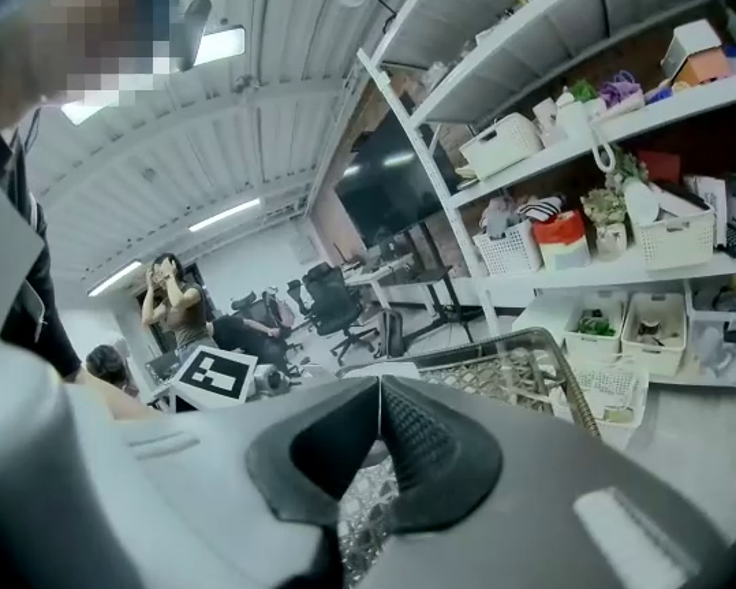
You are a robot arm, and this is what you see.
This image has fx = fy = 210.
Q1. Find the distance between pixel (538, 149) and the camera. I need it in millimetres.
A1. 454 millimetres.

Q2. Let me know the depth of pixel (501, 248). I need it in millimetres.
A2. 744 millimetres.

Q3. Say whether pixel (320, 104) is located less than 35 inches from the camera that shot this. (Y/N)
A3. N.

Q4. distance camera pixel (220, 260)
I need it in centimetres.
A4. 420 centimetres.

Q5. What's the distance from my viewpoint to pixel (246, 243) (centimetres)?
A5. 438 centimetres.

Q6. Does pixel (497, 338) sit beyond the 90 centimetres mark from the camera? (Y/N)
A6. N.

